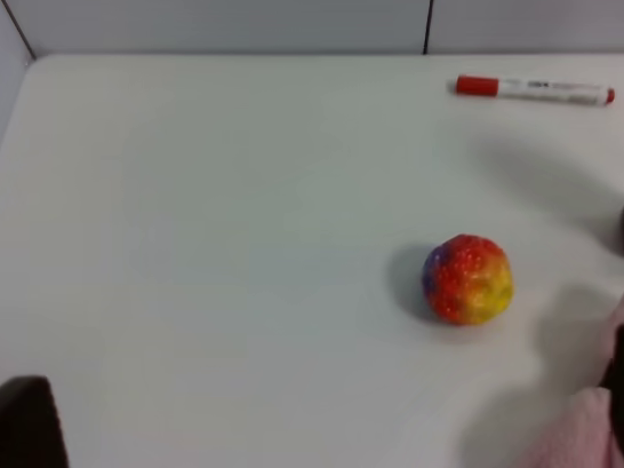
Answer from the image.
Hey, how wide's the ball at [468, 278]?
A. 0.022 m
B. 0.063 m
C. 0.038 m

B. 0.063 m

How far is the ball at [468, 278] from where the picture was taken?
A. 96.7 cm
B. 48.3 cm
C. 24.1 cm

B. 48.3 cm

